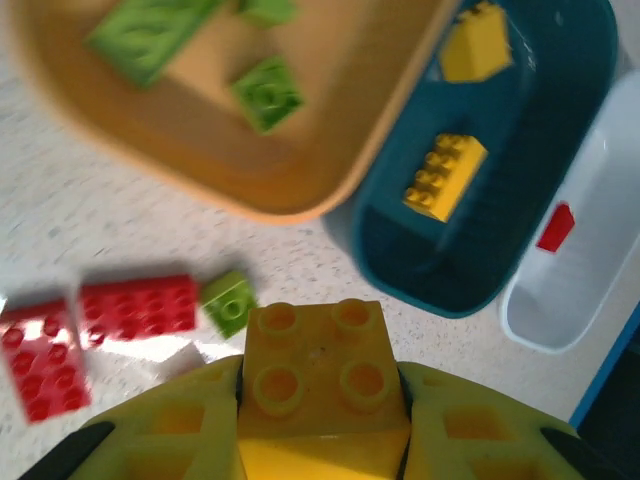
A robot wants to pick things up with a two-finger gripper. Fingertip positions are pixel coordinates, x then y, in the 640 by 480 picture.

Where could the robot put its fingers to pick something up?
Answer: [[222, 123], [296, 68]]

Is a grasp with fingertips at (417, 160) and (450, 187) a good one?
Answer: Yes

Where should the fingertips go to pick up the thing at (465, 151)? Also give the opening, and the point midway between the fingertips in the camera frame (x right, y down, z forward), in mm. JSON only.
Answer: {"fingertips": [[409, 223], [460, 124]], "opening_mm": 87, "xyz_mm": [91, -52, 309]}

